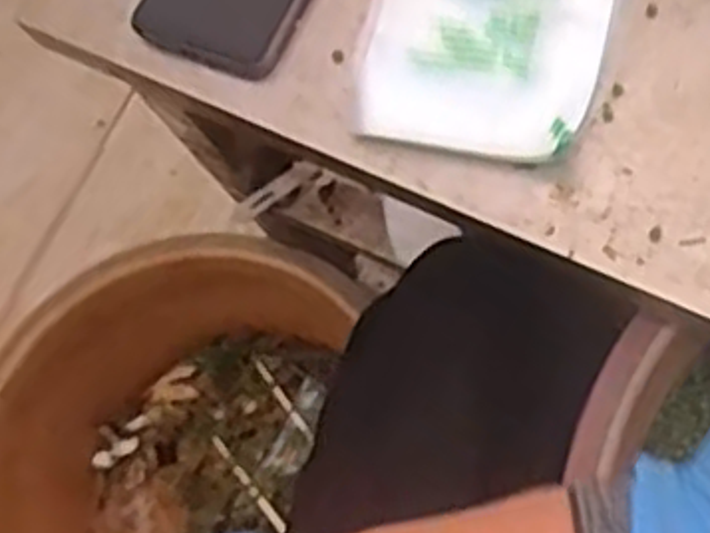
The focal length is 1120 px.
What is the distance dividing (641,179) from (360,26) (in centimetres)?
16.1

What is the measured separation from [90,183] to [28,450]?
0.301 metres

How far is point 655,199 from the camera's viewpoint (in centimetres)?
48.3

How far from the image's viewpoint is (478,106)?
515mm

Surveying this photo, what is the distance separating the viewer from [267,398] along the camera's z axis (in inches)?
38.65

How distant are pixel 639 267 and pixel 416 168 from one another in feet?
0.374

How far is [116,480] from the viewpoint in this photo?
991mm

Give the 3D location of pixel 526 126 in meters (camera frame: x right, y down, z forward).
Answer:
(0.078, -0.064, 0.501)

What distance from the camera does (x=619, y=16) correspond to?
519 mm

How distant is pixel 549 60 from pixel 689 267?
4.70 inches

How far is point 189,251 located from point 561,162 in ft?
1.504

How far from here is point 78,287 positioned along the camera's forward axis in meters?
0.921

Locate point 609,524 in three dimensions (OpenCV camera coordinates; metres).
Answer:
(0.076, 0.077, 0.328)

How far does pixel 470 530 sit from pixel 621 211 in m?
0.192

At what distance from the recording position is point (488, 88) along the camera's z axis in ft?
1.697

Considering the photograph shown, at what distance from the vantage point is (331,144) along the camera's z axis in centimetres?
53.3

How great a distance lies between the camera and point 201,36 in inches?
22.40

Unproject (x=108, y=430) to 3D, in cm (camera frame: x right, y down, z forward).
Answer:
(-19.8, 13.5, 99.1)
